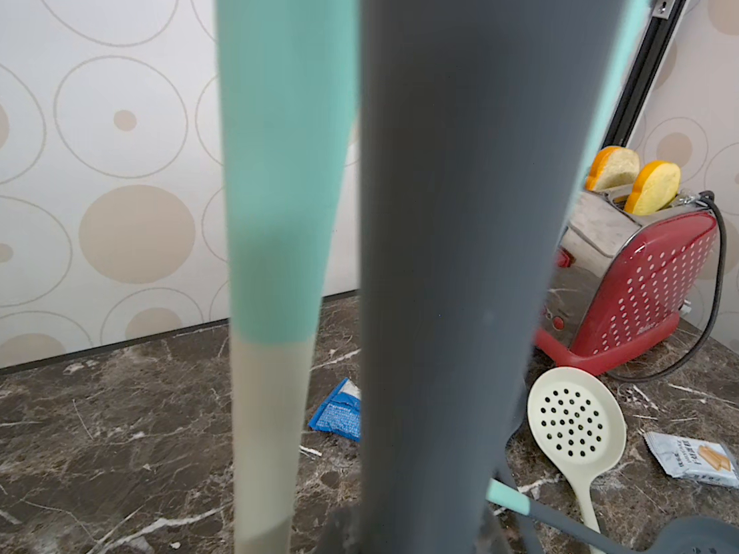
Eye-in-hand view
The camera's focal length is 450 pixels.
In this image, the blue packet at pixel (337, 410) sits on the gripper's left.
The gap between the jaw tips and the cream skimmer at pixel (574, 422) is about 427 millimetres.
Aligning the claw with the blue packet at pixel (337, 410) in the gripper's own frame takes 67 millimetres to the left and 216 millimetres down.
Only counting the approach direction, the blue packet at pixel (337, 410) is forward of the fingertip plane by 264 millimetres.
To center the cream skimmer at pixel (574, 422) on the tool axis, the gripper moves 175 millimetres to the right and 259 millimetres down.
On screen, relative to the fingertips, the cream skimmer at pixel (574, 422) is higher.
